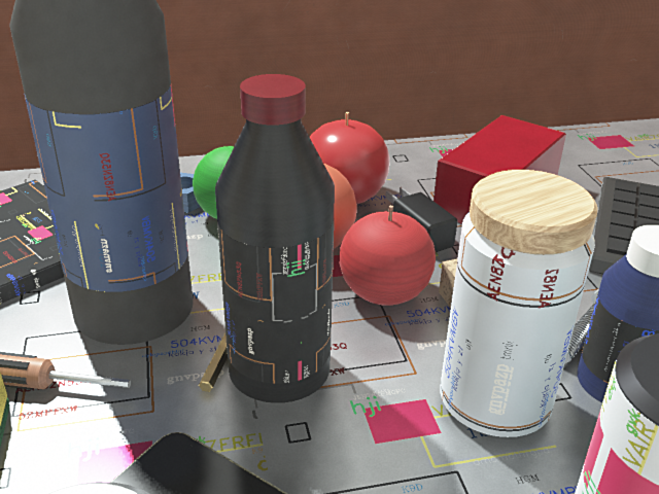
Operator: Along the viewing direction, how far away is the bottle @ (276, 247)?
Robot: 14.1 inches.
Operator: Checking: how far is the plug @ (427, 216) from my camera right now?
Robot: 21.1 inches.
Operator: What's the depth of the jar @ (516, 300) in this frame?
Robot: 13.4 inches.
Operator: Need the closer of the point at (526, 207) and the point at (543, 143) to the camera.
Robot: The point at (526, 207).
